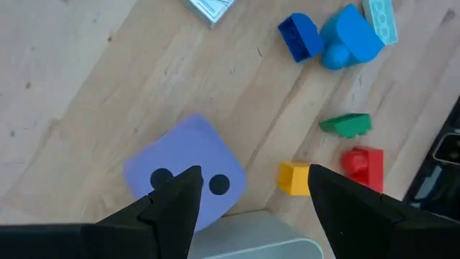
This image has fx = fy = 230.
The end effector points straight at the yellow block after shifting 5.5 centimeters to the right and 8.0 centimeters down.
From the end effector fingertips to the purple dotted die at (190, 146) it is 7.6 centimeters.
The gripper's remaining advance to be level with the yellow block is 12.2 centimeters.
